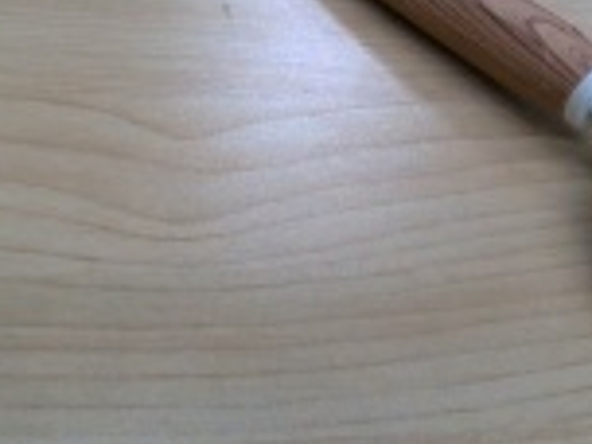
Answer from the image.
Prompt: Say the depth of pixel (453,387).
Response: 14.6 cm

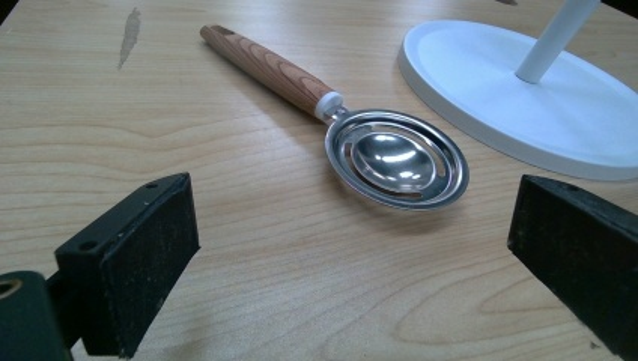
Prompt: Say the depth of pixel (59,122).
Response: 15.9 cm

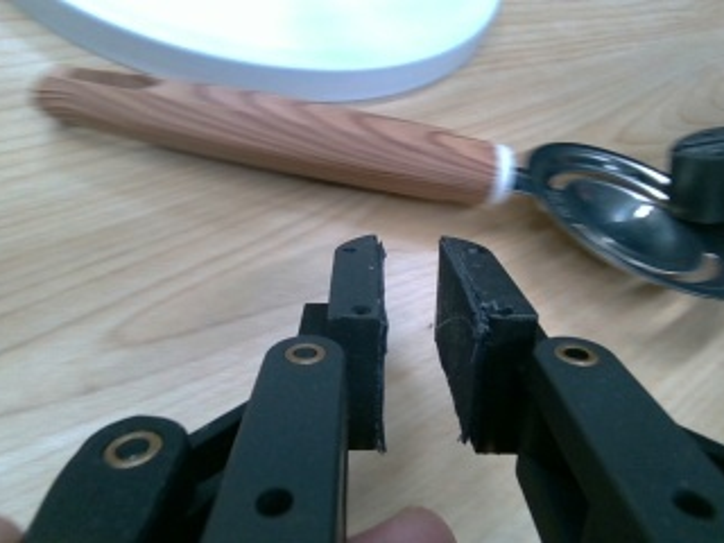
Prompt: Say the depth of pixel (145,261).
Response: 11.4 cm

